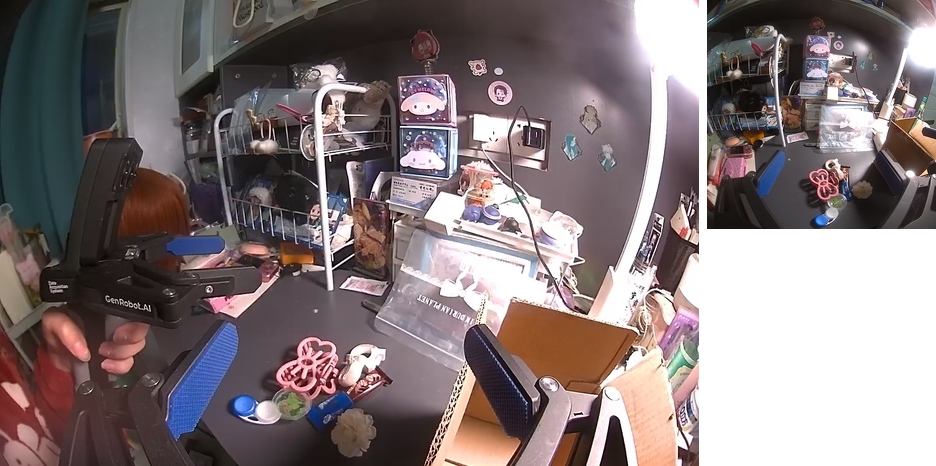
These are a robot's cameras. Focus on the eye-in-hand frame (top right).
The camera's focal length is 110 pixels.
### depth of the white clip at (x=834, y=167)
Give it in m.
about 0.271 m

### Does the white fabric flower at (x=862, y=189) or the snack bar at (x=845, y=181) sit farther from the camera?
the snack bar

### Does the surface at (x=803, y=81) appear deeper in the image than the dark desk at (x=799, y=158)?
yes

